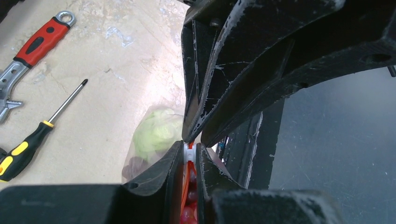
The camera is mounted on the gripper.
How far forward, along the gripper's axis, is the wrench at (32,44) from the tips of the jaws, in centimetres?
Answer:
Something like 24.8 centimetres.
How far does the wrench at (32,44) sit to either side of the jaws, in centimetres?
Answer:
For the wrench at (32,44): 29.4 centimetres to the left.
